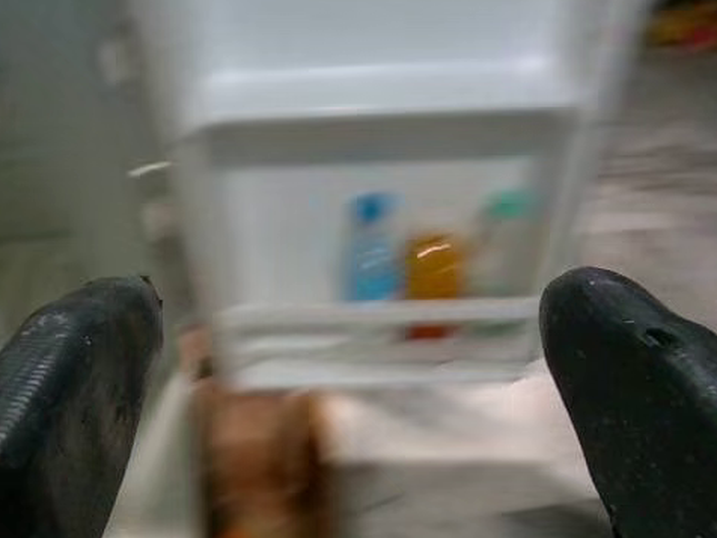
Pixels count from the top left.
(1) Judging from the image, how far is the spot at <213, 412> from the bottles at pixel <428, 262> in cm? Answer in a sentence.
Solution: The distance of the spot at <213, 412> from the bottles at pixel <428, 262> is about 41.5 cm.
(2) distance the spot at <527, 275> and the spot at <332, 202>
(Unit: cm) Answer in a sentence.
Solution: Taking depth into account, the spot at <527, 275> and the spot at <332, 202> are 19.8 cm apart.
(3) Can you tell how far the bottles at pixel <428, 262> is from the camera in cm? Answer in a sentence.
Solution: The depth of the bottles at pixel <428, 262> is 57.3 cm.
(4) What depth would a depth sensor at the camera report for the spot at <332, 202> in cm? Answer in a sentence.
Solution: The image puts the spot at <332, 202> at a depth of 54.5 cm.
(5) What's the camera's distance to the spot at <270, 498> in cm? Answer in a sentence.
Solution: From the viewpoint of this photo, the spot at <270, 498> is 87.5 cm away.
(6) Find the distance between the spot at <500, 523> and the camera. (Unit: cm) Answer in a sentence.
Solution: The camera sees the spot at <500, 523> at a depth of 91.1 cm.
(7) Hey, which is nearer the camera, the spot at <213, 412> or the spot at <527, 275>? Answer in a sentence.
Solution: The spot at <213, 412> and the spot at <527, 275> differ in depth, and the closer of them is the spot at <527, 275>.
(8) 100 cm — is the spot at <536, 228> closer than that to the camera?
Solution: Yep.
